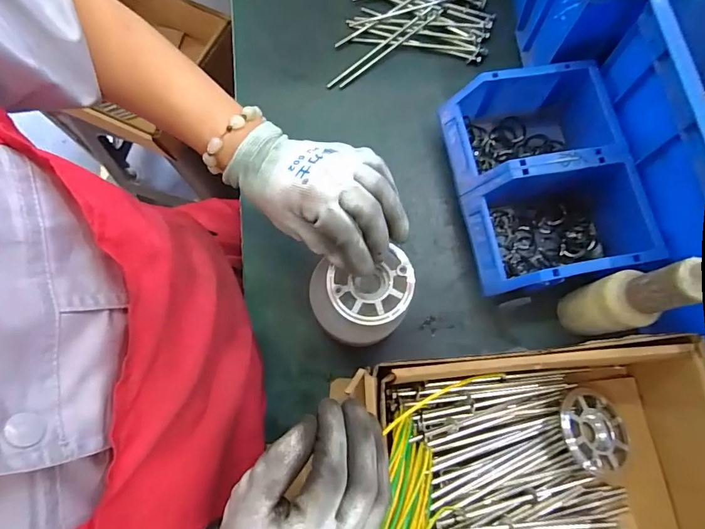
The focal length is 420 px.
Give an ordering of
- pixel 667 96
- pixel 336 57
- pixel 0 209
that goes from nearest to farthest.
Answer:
1. pixel 0 209
2. pixel 667 96
3. pixel 336 57

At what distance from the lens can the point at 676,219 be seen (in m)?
0.36

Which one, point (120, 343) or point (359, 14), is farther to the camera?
point (359, 14)

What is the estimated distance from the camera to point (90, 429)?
0.19m

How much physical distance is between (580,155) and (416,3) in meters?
0.28

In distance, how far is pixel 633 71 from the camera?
1.269 feet

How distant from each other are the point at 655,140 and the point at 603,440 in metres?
0.27

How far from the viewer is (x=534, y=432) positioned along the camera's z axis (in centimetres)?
37.3

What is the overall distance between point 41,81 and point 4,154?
0.08 m

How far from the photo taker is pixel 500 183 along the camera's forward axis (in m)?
0.40

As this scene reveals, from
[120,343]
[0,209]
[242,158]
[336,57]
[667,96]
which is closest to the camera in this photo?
[0,209]

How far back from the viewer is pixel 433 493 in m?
0.34

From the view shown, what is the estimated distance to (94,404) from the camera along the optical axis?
19.4 cm

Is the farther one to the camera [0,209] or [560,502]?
[560,502]

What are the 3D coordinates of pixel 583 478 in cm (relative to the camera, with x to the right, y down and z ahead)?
(19.8, 18.3, 35.7)

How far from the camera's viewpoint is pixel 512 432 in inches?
14.69

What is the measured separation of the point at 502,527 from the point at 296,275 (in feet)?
0.94

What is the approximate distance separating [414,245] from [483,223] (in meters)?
0.07

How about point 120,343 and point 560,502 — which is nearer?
point 120,343

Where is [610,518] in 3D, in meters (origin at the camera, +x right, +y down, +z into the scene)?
(0.219, 0.216, 0.353)

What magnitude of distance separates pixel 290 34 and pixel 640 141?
39.9cm

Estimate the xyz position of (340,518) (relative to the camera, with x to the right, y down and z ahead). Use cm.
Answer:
(-0.7, 14.3, 23.4)

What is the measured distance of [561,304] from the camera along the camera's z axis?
1.386 ft
